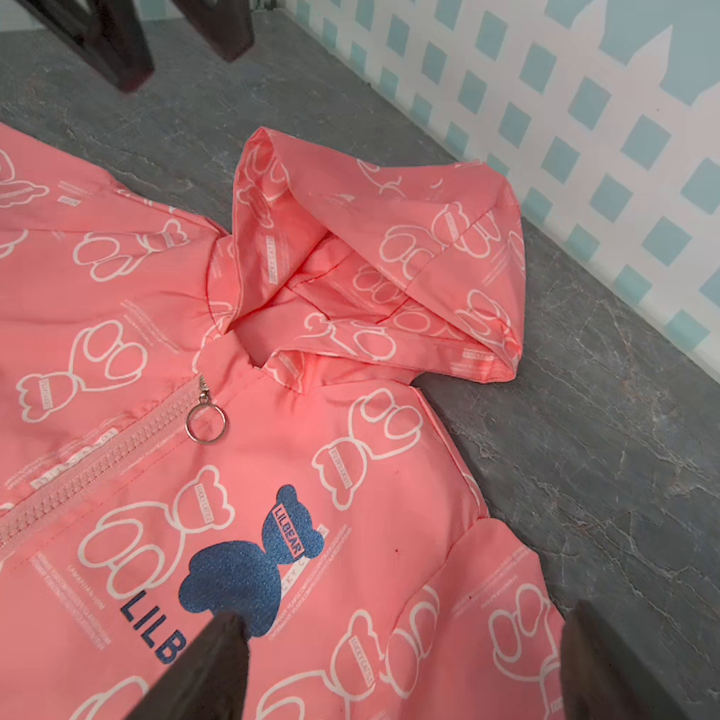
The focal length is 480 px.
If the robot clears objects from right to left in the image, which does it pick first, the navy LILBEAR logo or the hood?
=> the hood
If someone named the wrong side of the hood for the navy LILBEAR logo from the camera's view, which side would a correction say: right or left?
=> left
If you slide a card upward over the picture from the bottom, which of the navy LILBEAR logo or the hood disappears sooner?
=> the navy LILBEAR logo
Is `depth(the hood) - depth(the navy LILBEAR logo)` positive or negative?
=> positive
